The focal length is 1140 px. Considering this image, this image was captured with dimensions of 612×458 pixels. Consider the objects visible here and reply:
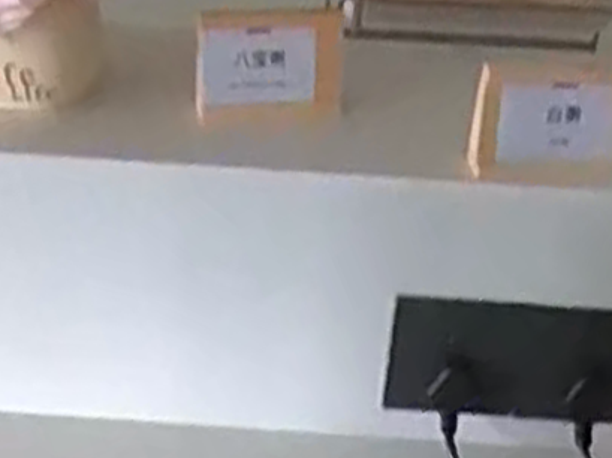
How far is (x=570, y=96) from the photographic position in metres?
0.68

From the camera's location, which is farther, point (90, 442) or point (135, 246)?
point (90, 442)

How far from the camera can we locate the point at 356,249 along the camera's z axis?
0.74 meters

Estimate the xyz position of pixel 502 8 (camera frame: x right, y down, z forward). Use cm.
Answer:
(19.7, -22.2, 115.4)

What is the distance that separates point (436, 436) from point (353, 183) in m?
0.19

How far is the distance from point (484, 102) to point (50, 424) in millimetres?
384

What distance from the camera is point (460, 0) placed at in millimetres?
1115

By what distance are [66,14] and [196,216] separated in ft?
0.48

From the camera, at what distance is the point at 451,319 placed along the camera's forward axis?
0.73 metres

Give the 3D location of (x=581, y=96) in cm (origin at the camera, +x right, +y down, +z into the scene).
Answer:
(16.2, -7.8, 68.0)

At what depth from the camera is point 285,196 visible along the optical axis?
71.3 cm

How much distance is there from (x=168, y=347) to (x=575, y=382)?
279mm

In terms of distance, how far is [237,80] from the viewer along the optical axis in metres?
0.73

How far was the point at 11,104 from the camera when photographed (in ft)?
2.37

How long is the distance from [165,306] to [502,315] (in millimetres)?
226

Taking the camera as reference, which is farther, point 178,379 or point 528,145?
point 178,379

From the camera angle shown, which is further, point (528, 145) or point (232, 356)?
point (232, 356)

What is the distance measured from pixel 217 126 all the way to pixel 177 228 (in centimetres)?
7.2

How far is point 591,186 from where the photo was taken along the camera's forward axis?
705mm

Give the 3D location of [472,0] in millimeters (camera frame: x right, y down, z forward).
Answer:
(163, -224, 1127)

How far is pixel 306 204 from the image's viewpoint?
2.359 feet
